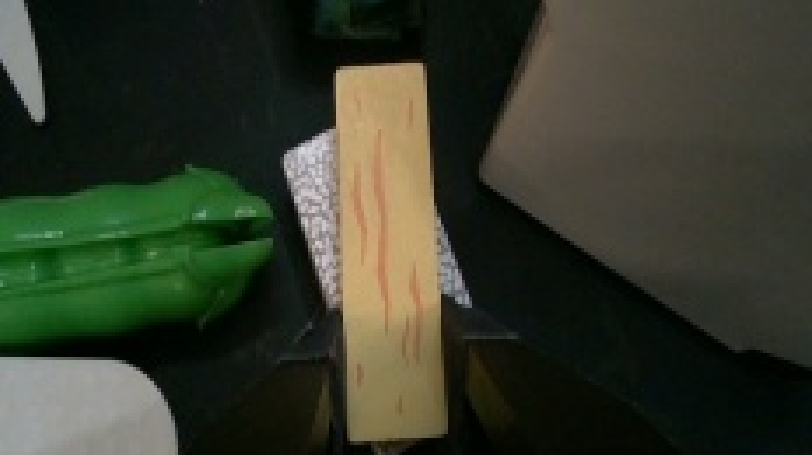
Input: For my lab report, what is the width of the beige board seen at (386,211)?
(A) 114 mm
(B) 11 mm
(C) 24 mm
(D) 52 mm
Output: C
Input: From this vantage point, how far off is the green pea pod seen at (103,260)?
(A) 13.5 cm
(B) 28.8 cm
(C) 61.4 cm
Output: A
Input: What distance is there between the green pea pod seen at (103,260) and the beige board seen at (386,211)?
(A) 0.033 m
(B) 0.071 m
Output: B
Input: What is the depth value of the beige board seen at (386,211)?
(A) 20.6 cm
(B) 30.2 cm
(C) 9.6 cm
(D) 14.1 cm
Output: D
